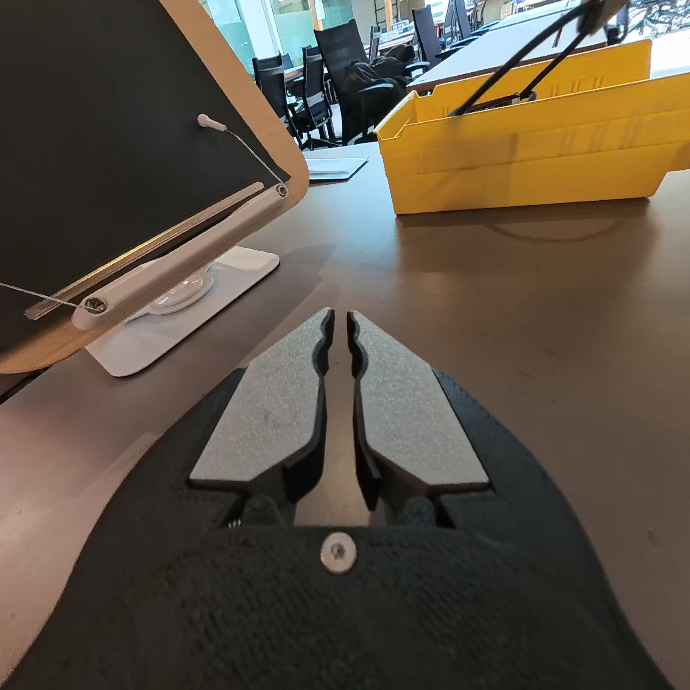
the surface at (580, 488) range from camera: 15 cm
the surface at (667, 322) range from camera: 21 cm
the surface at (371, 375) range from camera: 9 cm
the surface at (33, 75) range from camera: 21 cm
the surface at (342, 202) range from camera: 49 cm
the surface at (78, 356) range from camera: 34 cm
